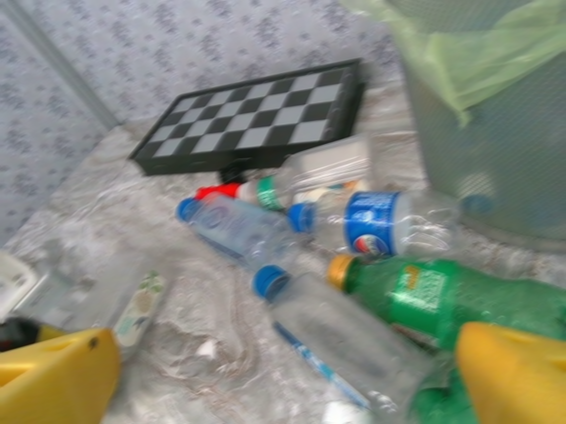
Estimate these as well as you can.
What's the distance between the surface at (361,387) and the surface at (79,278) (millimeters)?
422 mm
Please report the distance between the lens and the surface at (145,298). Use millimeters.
376 mm
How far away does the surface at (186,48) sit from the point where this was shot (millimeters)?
615 mm
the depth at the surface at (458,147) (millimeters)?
237 mm
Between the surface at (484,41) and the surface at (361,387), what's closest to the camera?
The surface at (484,41)
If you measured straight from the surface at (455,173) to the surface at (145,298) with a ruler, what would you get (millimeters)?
329 mm
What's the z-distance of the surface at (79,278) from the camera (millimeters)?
471 mm
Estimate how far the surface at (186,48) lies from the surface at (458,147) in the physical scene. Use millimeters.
542 mm
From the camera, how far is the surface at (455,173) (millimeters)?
264 mm
